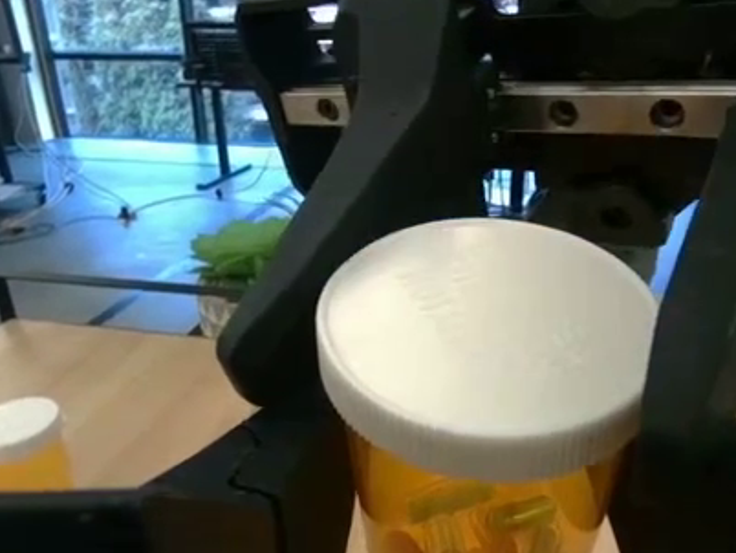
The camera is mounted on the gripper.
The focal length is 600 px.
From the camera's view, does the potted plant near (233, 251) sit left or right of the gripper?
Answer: left
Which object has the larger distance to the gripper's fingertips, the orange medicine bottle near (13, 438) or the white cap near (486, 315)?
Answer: the orange medicine bottle
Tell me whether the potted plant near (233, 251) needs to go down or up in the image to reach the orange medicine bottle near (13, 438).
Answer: down
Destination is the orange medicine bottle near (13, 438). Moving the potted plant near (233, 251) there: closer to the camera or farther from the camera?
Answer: closer
